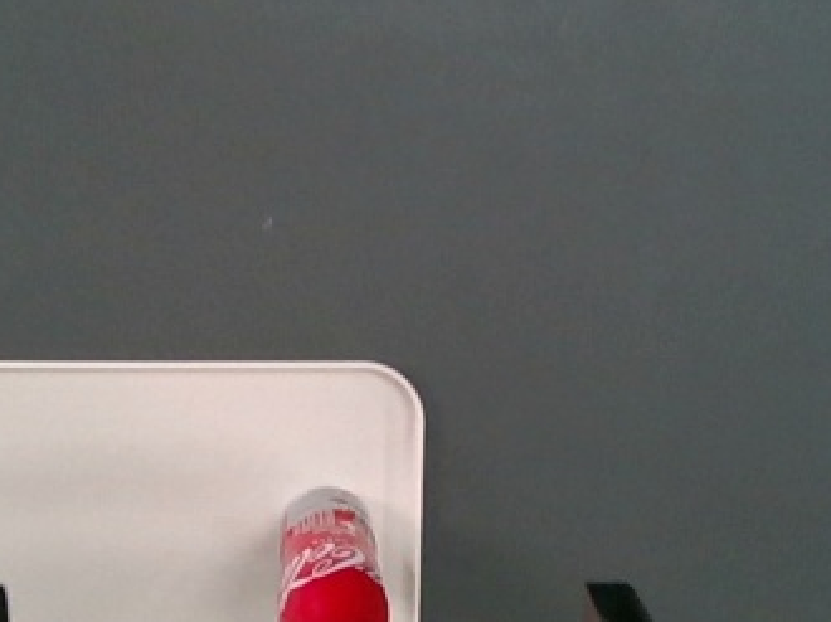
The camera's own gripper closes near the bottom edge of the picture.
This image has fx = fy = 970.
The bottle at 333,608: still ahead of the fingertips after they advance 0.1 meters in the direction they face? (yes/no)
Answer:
Yes.
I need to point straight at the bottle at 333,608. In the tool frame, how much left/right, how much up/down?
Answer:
0.002 meters right; 0.134 meters down.
